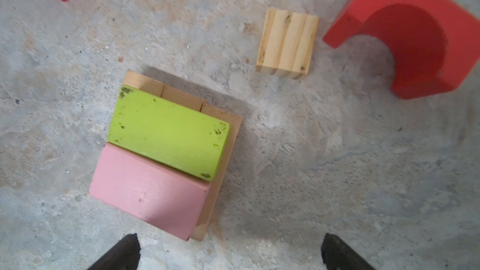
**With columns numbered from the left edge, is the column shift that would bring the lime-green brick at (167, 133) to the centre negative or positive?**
positive

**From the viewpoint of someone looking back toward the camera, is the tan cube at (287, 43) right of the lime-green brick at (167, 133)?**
no

